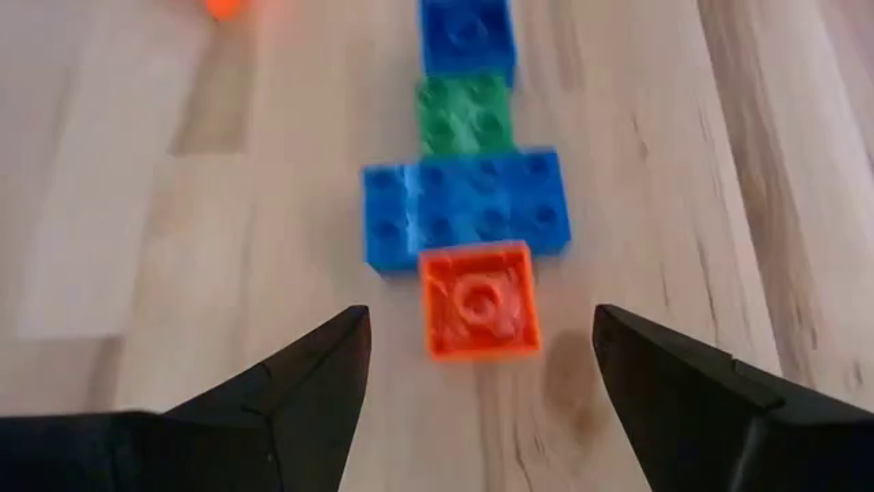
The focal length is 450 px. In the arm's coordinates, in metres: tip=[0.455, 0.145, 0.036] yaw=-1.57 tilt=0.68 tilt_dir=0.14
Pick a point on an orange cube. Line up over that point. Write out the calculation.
Orange cube: at (477, 301)
Going straight down, the gripper lands at: (489, 332)
Gap right in the picture ~ -0.004 m
Gap up in the picture ~ 0.009 m
Picture right, in the arm's axes = (cos(yaw), sin(yaw)) = (cos(-1.57), sin(-1.57)) = (0.001, -1.000)
Picture up, in the arm's axes = (-sin(yaw), cos(yaw)) = (1.000, 0.001)
Move = gap right * picture right + gap up * picture up = -0.004 * (0.001, -1.000) + 0.009 * (1.000, 0.001) = (0.009, 0.004) m
New position = tip + move = (0.455, 0.145) + (0.009, 0.004) = (0.464, 0.149) m
Distance to move = sqrt(0.009**2 + 0.004**2) = 0.010 m
Lined up before moving (within 0.02 m)? 0.010 < 0.02, so yes
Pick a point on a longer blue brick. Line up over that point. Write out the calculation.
Longer blue brick: at (464, 205)
Going straight down, the gripper lands at: (489, 332)
Gap right in the picture ~ -0.007 m
Gap up in the picture ~ 0.039 m
Picture right, in the arm's axes = (cos(yaw), sin(yaw)) = (cos(-1.57), sin(-1.57)) = (0.001, -1.000)
Picture up, in the arm's axes = (-sin(yaw), cos(yaw)) = (1.000, 0.001)
Move = gap right * picture right + gap up * picture up = -0.007 * (0.001, -1.000) + 0.039 * (1.000, 0.001) = (0.039, 0.007) m
New position = tip + move = (0.455, 0.145) + (0.039, 0.007) = (0.494, 0.152) m
Distance to move = sqrt(0.039**2 + 0.007**2) = 0.040 m
Lined up before moving (within 0.02 m)? 0.040 >= 0.02, so no
